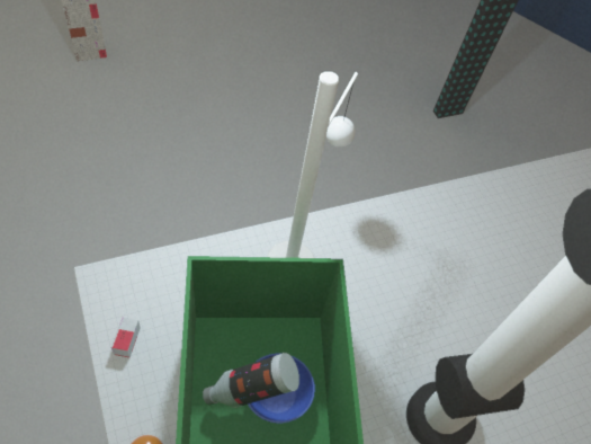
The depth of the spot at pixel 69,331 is 1853 mm.
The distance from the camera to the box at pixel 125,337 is 1023 mm.
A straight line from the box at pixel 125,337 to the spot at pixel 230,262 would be 263 mm long.
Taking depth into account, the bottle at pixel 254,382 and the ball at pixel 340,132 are 473 mm apart.
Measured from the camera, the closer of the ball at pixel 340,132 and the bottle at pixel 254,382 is the bottle.
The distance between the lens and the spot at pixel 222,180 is 2290 mm.
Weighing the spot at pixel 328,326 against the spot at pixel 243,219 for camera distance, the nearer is the spot at pixel 328,326.
